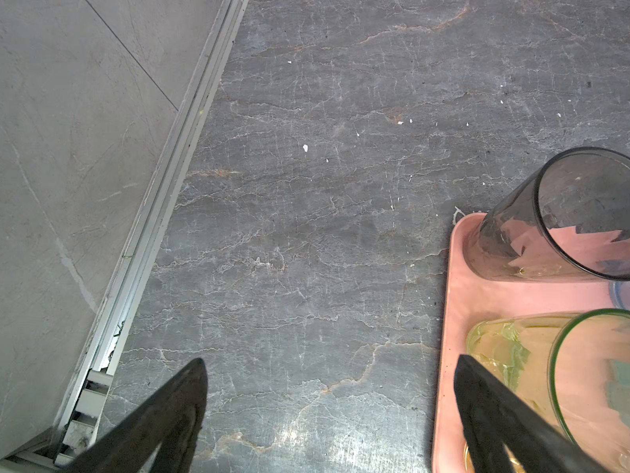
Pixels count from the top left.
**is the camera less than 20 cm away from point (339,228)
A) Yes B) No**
B

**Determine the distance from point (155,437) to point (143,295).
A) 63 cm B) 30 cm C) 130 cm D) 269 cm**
B

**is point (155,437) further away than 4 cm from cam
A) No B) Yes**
B

